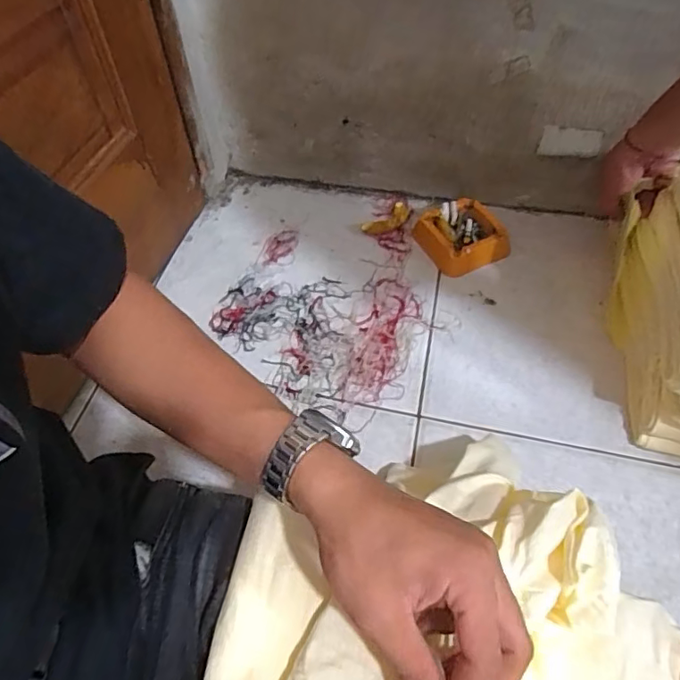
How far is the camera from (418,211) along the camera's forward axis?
826mm

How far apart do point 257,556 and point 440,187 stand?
0.622 m

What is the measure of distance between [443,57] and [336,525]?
0.593 meters

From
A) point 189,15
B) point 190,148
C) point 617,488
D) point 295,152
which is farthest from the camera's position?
point 295,152

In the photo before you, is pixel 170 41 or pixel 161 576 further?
pixel 170 41

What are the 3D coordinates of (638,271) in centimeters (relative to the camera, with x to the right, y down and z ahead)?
(36.7, -8.7, 65.7)

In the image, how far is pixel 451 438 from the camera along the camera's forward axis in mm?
619

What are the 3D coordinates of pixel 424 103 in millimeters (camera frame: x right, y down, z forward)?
(115, -326, 707)

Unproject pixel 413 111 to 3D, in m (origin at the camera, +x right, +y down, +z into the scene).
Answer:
(0.102, -0.322, 0.720)

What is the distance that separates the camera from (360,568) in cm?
27.9

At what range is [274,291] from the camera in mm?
725

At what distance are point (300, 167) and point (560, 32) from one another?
0.414 m

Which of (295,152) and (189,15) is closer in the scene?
(189,15)

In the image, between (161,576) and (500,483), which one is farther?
(500,483)

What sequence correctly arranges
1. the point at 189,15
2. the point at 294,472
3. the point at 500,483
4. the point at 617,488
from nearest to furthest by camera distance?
the point at 294,472
the point at 500,483
the point at 617,488
the point at 189,15

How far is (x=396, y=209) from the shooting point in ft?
2.639

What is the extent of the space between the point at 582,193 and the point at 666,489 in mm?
407

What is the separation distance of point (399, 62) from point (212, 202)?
356 mm

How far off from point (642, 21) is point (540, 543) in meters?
0.560

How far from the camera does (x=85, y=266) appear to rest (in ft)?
1.187

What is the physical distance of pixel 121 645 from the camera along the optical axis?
341 millimetres

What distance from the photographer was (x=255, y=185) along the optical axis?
86.2cm

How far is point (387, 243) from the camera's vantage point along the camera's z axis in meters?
0.779
